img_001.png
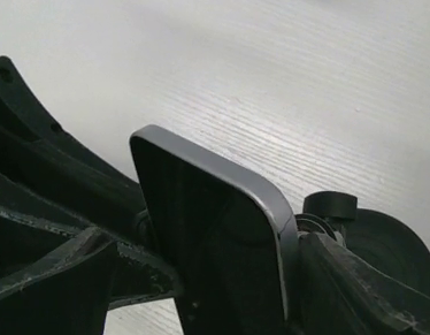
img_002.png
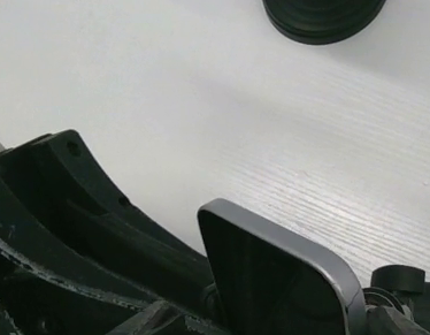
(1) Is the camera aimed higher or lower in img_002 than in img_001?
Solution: higher
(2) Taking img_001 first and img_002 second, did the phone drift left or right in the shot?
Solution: right
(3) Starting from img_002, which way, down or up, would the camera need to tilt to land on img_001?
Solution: down
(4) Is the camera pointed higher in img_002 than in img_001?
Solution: yes
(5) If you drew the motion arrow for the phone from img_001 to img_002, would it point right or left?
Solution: right
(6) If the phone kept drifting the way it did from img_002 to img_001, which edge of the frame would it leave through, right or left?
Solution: left
